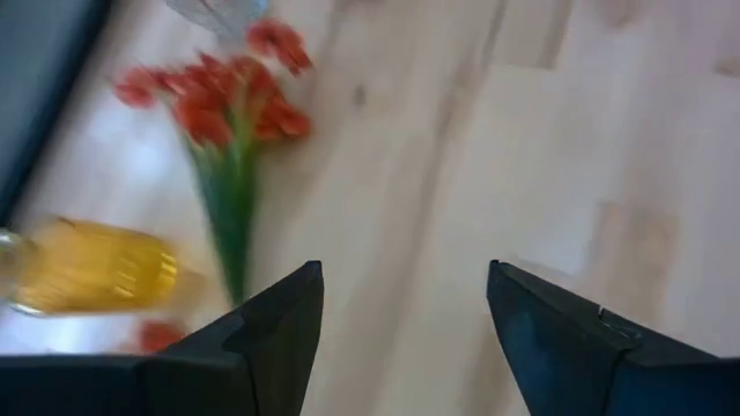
Q: how far r the fingers from the yellow vase located at (88, 266)
Report lengths in millimetres.
A: 224
